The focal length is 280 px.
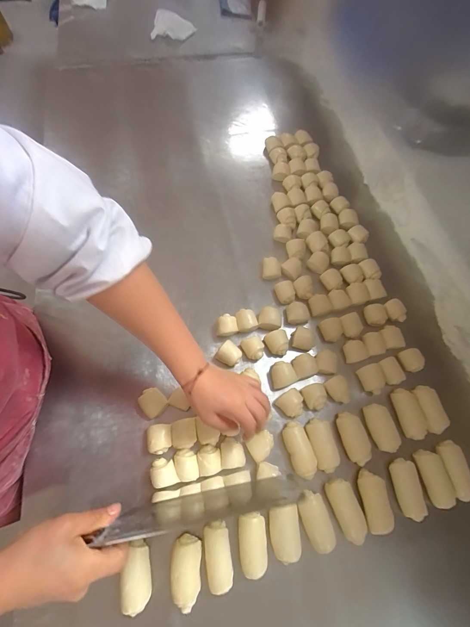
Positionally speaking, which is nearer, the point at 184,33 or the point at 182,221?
the point at 182,221

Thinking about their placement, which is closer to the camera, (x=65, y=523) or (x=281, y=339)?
(x=65, y=523)

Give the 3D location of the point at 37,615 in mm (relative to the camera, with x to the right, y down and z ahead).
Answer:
(-253, 386, 362)

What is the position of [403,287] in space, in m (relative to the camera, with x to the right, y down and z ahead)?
(0.357, -0.054, 0.601)

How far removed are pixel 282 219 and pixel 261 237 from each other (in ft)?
0.205

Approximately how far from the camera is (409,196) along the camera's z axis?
0.569 m

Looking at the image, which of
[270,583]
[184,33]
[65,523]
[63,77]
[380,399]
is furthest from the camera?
[63,77]

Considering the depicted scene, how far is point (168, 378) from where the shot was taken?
490mm

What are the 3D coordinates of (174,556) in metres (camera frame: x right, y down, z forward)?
(-0.081, 0.323, 0.377)

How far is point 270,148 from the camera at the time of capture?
26.42 inches

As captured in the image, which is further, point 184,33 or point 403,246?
point 184,33

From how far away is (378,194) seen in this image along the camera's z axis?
621 millimetres

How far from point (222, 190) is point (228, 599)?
0.714m

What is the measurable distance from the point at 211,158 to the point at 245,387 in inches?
21.53

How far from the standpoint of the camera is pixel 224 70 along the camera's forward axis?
78.0 cm

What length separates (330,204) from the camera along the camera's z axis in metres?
0.622

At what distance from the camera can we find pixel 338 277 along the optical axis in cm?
54.7

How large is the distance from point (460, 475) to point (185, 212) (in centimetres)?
67.7

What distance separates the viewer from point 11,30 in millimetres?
1667

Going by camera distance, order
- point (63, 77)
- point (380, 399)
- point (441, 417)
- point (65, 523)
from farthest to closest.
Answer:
point (63, 77) → point (380, 399) → point (441, 417) → point (65, 523)

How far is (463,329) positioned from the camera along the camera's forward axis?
19.61 inches

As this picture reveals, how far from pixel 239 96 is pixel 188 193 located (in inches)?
13.60

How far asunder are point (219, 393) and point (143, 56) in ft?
3.073
